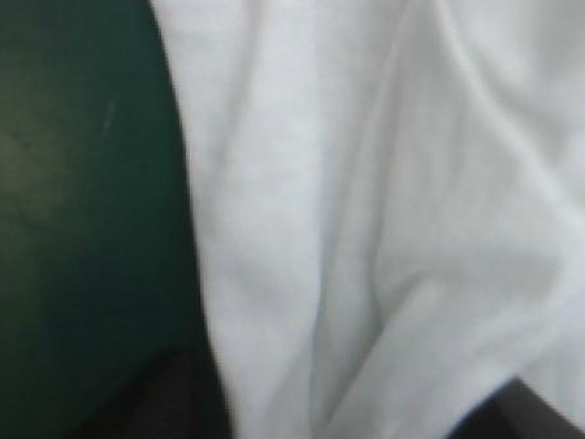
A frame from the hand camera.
From the wrist camera view, how far is the T-shirt at x=328, y=334 from the fingertips? A rough figure will do.

About 11 millimeters.

